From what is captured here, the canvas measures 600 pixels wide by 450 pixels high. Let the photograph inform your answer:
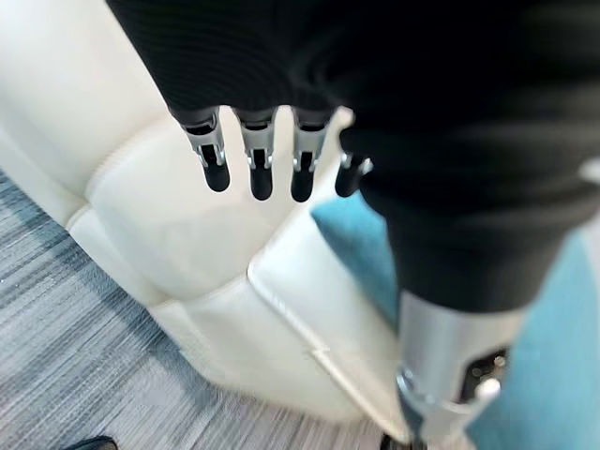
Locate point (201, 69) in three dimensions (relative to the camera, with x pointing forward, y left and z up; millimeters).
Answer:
(69, 24, 40)

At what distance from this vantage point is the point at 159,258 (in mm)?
376

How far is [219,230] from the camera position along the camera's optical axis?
32.8cm

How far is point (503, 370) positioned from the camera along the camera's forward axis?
0.072 meters

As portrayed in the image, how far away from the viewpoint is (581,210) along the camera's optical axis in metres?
0.052

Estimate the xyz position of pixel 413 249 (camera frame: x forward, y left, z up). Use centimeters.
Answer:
(6.4, -2.3, -0.2)

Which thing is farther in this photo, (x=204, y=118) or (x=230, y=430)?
(x=230, y=430)

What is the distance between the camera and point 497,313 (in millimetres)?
63

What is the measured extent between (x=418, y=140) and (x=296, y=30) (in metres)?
0.029

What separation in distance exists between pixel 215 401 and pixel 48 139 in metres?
0.559

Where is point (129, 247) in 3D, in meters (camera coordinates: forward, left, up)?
(0.390, 0.233, -0.008)

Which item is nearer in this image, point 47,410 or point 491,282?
point 491,282

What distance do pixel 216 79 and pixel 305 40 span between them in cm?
2.8

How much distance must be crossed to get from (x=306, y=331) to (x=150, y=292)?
0.275 m

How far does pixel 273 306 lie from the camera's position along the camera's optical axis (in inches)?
13.77

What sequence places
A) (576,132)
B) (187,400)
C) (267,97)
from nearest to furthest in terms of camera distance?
(576,132)
(267,97)
(187,400)

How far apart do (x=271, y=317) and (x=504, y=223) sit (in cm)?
32.7

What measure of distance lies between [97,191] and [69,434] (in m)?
0.410

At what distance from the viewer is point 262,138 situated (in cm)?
15.5

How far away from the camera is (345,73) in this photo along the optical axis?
0.174ft

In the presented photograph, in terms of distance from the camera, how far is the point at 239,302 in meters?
0.364

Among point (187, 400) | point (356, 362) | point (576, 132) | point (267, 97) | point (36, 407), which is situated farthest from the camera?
point (187, 400)
